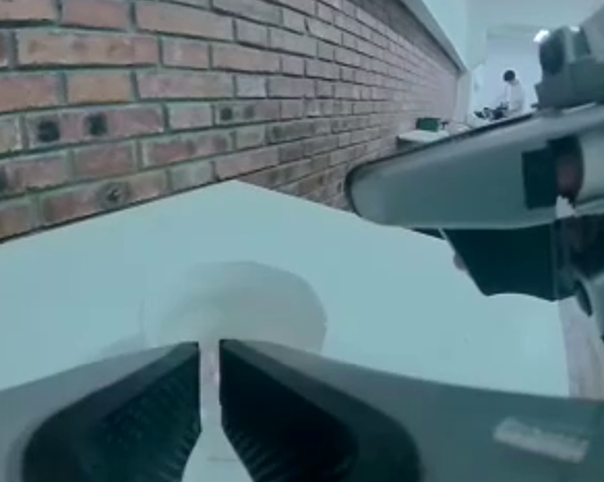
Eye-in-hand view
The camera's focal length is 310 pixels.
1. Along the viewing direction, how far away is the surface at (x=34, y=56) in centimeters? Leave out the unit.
26.2
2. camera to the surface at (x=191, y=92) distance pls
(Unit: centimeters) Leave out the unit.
51.4
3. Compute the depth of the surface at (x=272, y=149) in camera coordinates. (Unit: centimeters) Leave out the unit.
78.5
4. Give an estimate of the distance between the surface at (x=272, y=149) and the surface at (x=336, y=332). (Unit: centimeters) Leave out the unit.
59.1
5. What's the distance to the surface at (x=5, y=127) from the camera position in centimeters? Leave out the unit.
26.3
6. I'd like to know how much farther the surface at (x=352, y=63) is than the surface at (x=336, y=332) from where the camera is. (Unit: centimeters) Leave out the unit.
77.2
